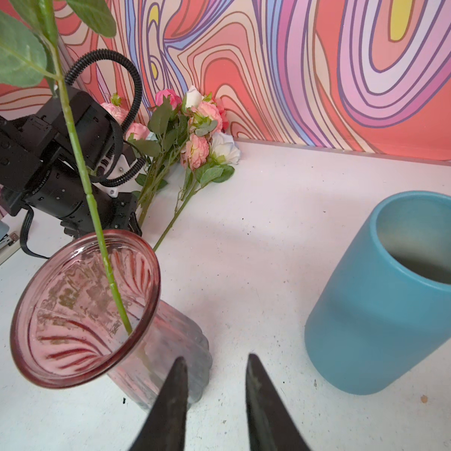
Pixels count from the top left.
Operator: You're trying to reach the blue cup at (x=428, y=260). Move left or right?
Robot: right
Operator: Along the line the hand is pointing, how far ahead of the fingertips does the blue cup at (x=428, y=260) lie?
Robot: approx. 99mm
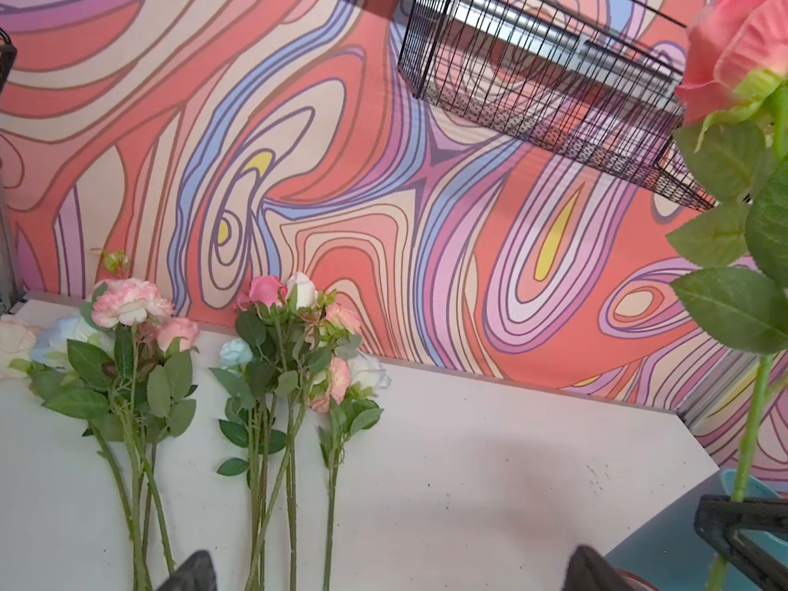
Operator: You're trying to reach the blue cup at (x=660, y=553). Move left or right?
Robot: right
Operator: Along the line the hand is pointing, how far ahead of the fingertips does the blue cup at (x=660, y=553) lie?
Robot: approx. 200mm
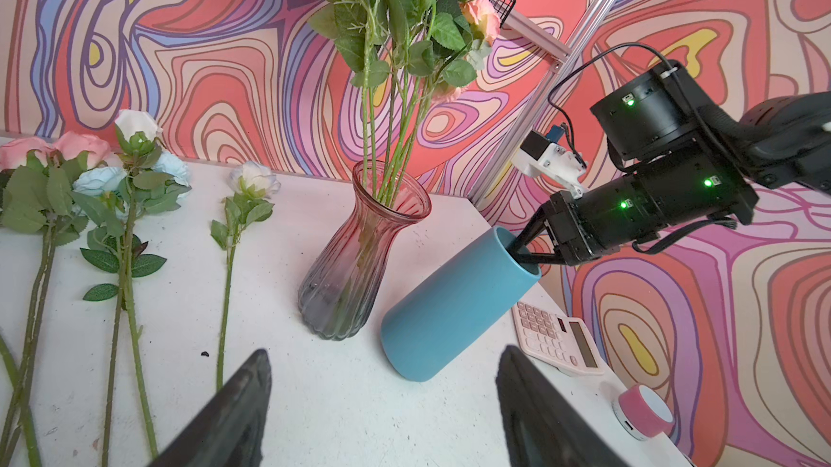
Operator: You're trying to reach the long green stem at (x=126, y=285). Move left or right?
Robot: left
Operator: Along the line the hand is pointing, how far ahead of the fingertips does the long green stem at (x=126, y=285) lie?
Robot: approx. 210mm
